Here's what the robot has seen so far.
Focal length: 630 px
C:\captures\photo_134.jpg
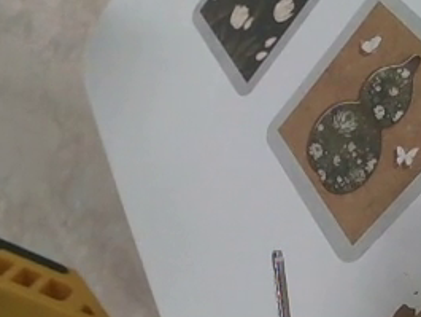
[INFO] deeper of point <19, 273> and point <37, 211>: Point <37, 211>.
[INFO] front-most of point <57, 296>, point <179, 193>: Point <179, 193>.
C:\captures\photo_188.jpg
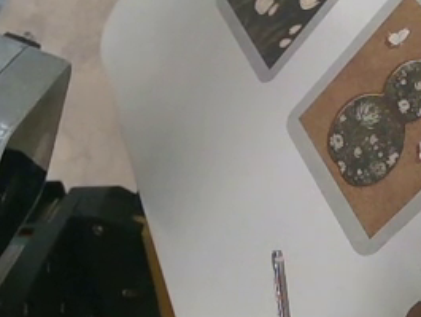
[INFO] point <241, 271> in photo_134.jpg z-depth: 13 cm.
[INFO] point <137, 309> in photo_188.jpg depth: 20 cm.
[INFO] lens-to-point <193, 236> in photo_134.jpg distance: 14 cm.
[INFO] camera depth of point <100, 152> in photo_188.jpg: 38 cm.
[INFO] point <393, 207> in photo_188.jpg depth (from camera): 10 cm.
